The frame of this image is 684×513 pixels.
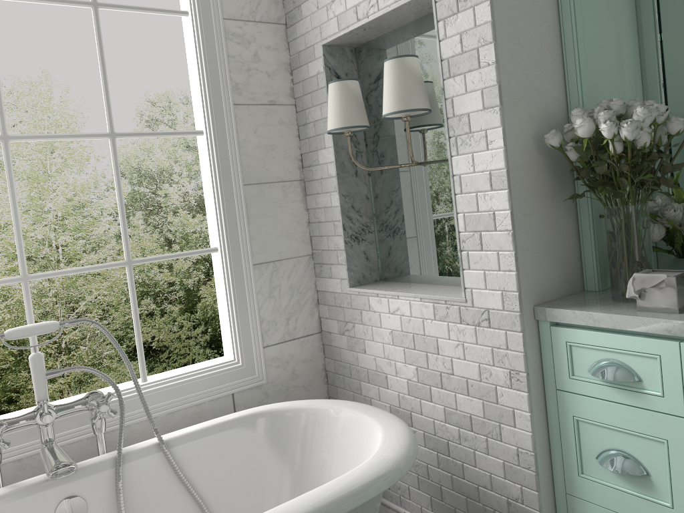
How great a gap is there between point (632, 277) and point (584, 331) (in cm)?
22

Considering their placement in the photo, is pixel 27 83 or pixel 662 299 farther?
pixel 27 83

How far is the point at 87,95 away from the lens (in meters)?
7.12

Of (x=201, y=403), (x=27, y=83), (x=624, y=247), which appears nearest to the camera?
(x=624, y=247)

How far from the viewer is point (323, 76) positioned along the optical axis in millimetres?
2639

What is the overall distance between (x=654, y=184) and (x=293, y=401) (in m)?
1.57

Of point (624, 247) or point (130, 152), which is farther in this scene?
point (130, 152)

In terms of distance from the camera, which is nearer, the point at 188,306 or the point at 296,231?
the point at 296,231

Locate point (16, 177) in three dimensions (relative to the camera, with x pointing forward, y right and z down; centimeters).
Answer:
(667, -367, -61)

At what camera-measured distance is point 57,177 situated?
6.91 m

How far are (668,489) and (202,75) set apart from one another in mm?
2270

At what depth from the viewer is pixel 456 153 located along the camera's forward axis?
206cm

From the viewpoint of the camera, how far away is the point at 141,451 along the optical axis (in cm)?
212

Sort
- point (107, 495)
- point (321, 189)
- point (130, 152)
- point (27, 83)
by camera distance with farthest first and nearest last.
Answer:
point (130, 152), point (27, 83), point (321, 189), point (107, 495)

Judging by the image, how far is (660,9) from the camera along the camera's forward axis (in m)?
2.21

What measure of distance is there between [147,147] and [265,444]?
5.93 metres

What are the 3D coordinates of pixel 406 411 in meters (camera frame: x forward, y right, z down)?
(2.46, 0.27, 0.75)

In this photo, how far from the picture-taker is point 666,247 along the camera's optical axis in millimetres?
2287

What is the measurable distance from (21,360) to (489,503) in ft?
20.2

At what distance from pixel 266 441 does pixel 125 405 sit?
58 cm

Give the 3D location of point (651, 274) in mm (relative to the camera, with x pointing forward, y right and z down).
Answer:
(1694, 886, 124)

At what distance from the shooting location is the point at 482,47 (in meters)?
1.91

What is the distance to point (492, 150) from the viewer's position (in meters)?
1.93
